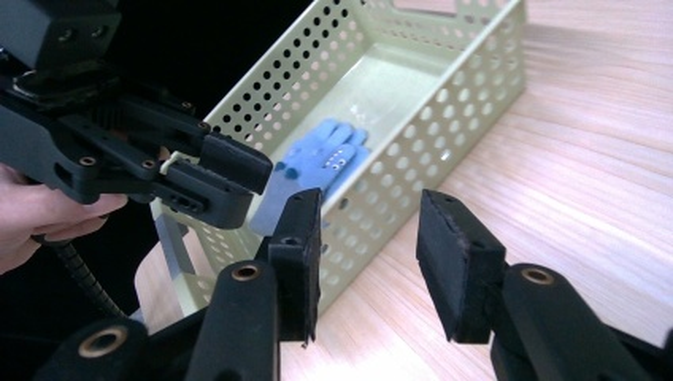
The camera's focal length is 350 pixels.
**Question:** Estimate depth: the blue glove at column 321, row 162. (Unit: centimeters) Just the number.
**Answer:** 31.1

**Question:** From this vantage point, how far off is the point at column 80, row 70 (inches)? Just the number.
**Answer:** 7.3

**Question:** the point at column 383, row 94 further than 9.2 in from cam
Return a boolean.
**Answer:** True

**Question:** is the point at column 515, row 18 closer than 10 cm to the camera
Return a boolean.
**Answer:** False

